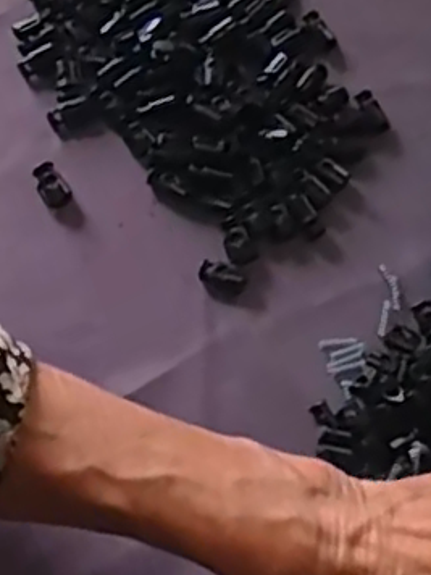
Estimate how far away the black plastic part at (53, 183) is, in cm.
42.3
